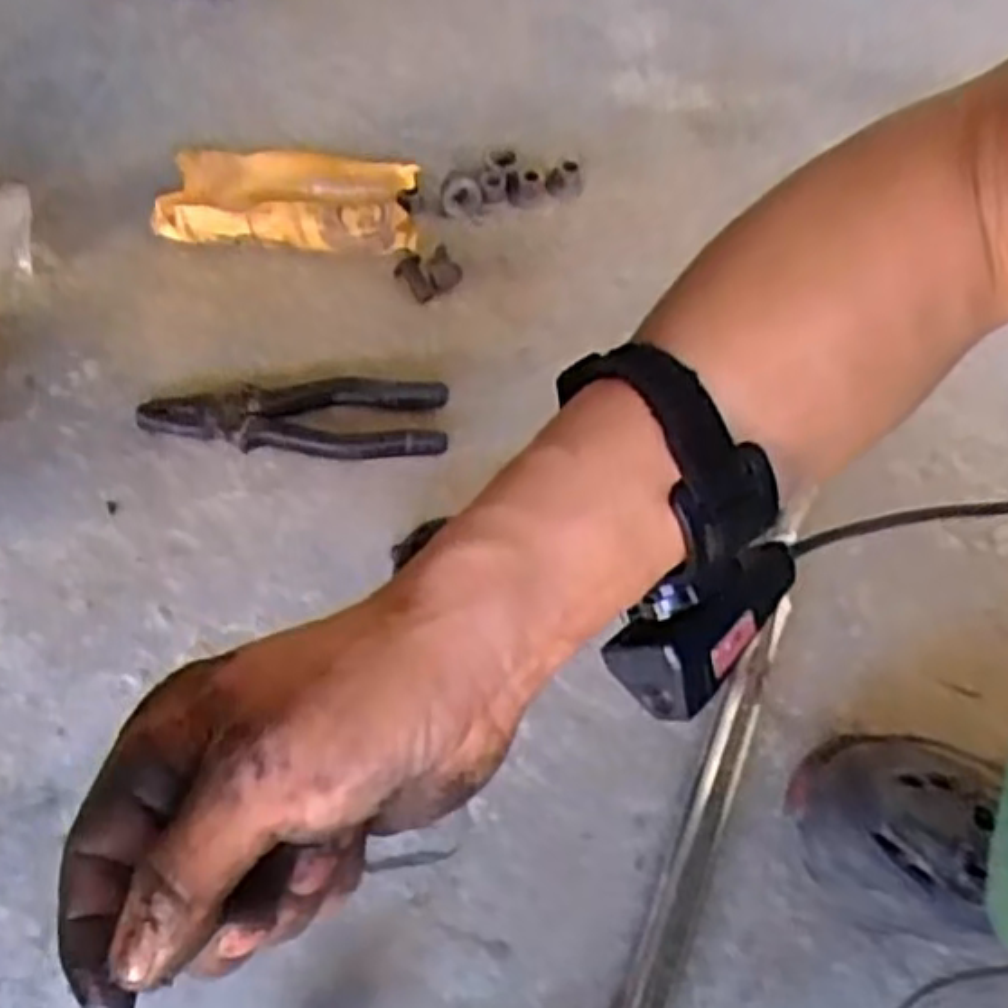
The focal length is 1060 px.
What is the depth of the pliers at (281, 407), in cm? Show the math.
Opposite edges: (137, 407), (445, 405)
Actual size across the line of sight ≈ 19.5 cm
Size in pixels = √((445 − 137)² + (407 − 405)²) = 308 px
Distance = focal length × actual size ÷ size in pixels = 1060 × 19.5 ÷ 308 = 67.1 cm
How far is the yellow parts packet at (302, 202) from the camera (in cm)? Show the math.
Opposite edges: (153, 202), (415, 221)
Actual size across the line of sight ≈ 18.9 cm
Size in pixels = √((415 − 153)² + (221 − 202)²) = 263 px
Distance = focal length × actual size ÷ size in pixels = 1060 × 18.9 ÷ 263 = 76.2 cm
